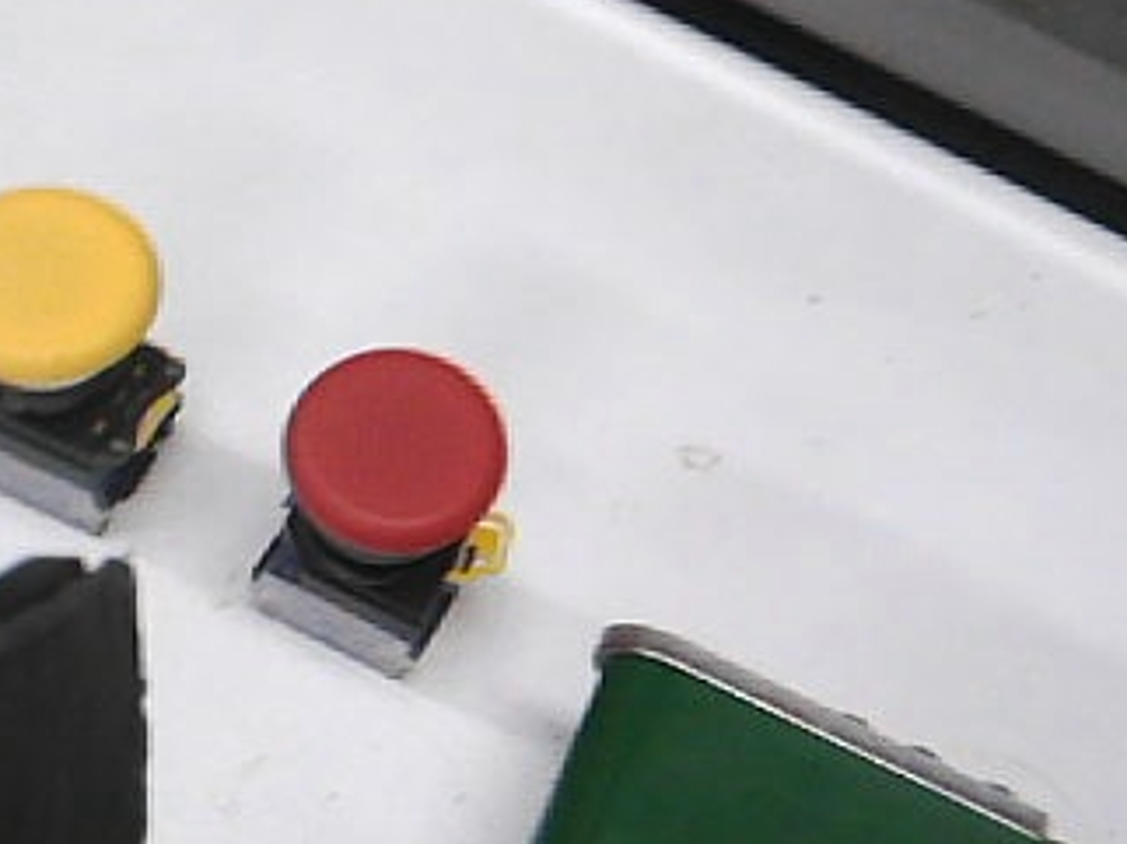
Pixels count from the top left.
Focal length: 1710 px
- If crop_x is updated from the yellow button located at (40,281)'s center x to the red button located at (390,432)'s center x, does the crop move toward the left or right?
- right
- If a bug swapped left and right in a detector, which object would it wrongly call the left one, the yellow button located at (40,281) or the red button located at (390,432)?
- the red button
